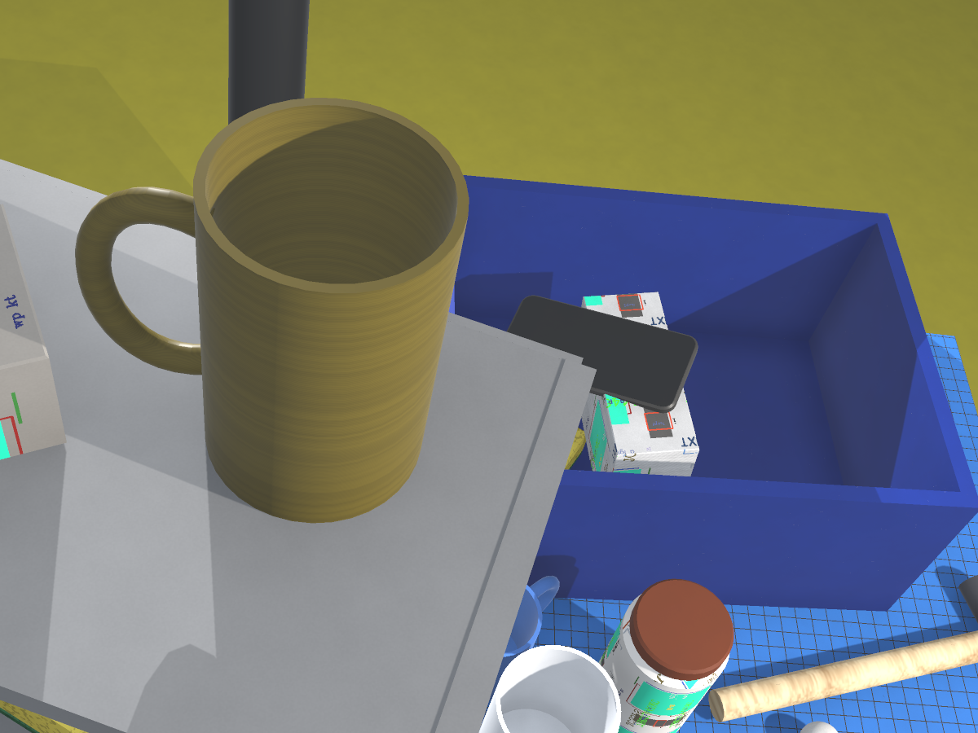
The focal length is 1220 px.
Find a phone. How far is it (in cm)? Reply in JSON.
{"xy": [613, 349], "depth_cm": 97.6}
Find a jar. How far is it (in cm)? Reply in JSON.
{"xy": [667, 655], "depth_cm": 82.7}
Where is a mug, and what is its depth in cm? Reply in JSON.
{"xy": [292, 345], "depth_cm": 31.3}
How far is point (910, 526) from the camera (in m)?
0.92
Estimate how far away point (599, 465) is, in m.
0.99
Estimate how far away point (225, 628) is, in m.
0.36
